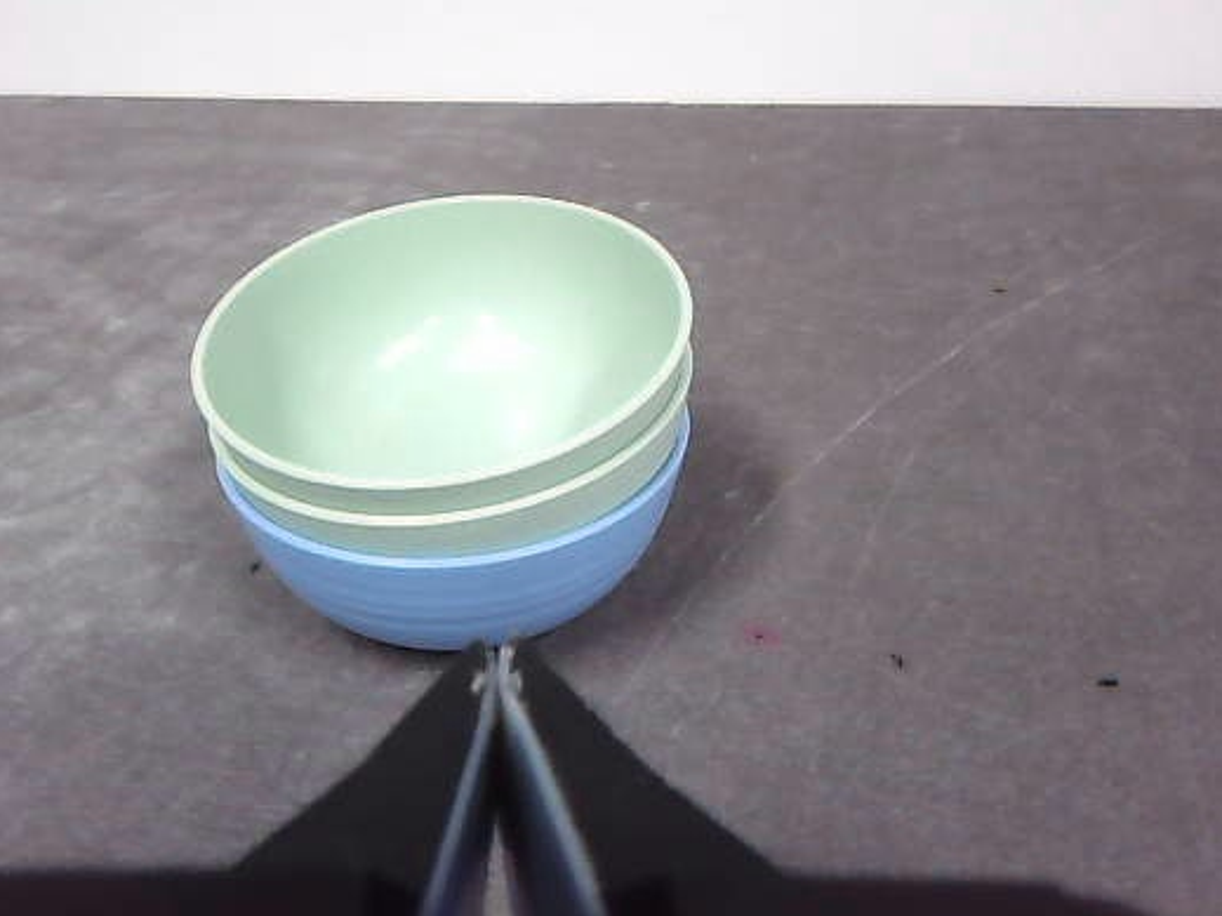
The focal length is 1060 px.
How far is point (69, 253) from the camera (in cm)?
56.7
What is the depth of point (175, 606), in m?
0.33
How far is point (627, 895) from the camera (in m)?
0.07
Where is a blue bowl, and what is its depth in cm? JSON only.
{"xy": [514, 594], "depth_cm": 26.4}
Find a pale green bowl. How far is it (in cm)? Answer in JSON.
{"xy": [540, 514], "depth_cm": 25.0}
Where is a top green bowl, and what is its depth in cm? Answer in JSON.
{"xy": [436, 354], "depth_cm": 35.4}
